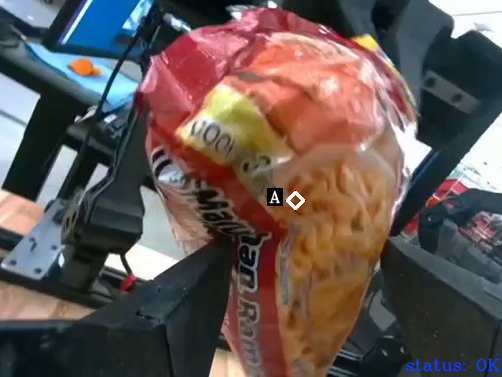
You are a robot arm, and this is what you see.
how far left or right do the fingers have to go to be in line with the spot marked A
Left by 0.005 meters.
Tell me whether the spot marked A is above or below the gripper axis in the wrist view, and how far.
Up by 0.025 meters.
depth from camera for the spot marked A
0.084 meters.
